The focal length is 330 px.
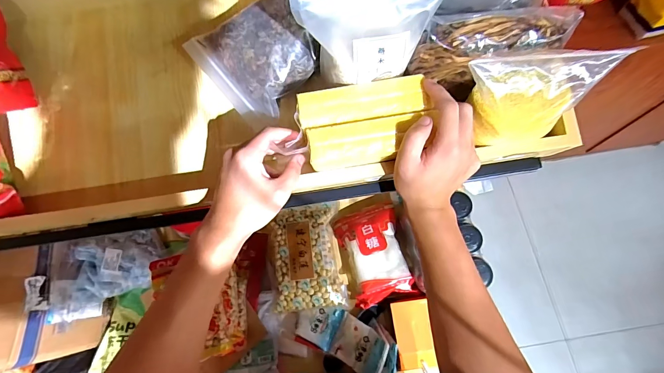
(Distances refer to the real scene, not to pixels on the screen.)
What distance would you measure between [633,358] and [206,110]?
4.834 feet

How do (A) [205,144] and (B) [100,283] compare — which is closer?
(A) [205,144]

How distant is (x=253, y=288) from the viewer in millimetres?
745

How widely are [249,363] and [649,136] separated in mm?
1620

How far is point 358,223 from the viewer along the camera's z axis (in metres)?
0.736

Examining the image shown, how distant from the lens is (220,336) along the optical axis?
1.803 ft

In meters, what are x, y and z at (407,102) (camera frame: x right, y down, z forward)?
(0.083, -0.093, 0.367)

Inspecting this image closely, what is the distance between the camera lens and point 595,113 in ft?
3.731

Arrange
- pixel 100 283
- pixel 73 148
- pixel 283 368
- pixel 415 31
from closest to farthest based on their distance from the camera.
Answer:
pixel 415 31
pixel 73 148
pixel 100 283
pixel 283 368

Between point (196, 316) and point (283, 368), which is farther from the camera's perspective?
point (283, 368)

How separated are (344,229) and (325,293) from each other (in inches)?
6.39

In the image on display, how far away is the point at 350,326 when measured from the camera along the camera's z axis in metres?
0.708

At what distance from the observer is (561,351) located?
115.9 cm

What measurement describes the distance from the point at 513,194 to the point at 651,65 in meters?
0.567

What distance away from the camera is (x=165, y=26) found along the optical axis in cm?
46.5

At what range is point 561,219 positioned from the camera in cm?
123.4

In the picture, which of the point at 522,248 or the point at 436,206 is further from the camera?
the point at 522,248

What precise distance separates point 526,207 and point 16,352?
4.850ft

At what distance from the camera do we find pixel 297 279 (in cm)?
61.6

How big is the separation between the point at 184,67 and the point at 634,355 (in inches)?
60.11

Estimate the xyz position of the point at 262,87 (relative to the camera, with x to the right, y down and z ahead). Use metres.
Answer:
(-0.083, -0.119, 0.397)

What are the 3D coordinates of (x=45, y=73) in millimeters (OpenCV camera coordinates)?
(-398, -157, 462)

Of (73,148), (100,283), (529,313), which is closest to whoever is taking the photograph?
(73,148)
